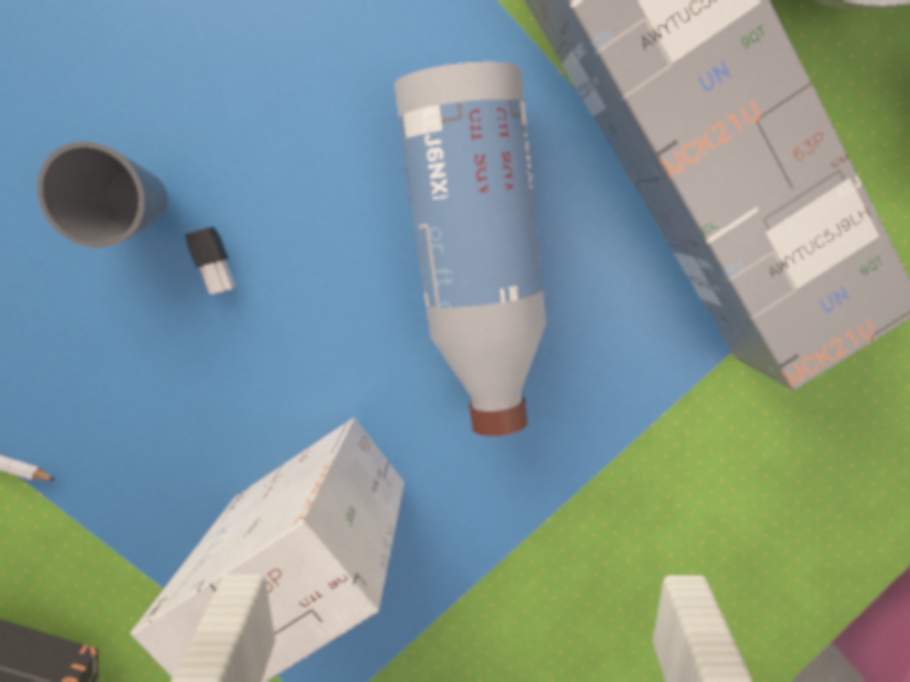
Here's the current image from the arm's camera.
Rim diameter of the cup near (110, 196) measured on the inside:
4 cm
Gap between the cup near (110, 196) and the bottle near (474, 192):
12 cm
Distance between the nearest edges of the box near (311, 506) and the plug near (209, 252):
10 cm
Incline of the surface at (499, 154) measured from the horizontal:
28 deg
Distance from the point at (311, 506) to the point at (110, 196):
20 cm
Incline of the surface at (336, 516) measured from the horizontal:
90 deg
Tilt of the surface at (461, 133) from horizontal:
3 deg
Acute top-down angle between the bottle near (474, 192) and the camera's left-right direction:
83 deg
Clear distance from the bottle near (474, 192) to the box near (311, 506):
6 cm
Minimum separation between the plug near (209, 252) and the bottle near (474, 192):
10 cm
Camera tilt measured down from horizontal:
78 deg
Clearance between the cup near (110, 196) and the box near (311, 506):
14 cm
